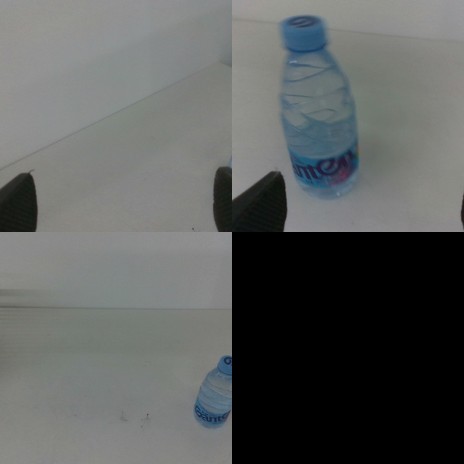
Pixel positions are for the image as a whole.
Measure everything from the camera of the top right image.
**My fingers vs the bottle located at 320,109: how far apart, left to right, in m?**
0.035 meters to the left

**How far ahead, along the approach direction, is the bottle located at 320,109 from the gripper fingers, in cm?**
10.5 centimeters

